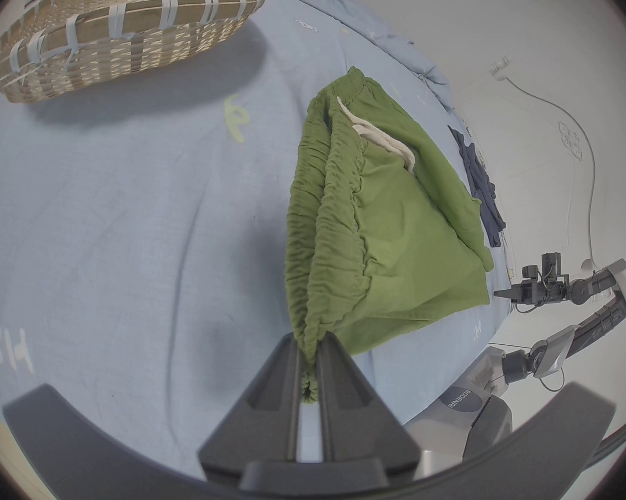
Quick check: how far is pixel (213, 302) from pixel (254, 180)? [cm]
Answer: 8.4 centimetres.
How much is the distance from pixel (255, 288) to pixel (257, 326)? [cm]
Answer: 2.3 centimetres.
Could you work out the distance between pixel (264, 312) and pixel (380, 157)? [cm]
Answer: 16.0 centimetres.
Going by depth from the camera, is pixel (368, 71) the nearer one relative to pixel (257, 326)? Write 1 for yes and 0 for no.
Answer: 0
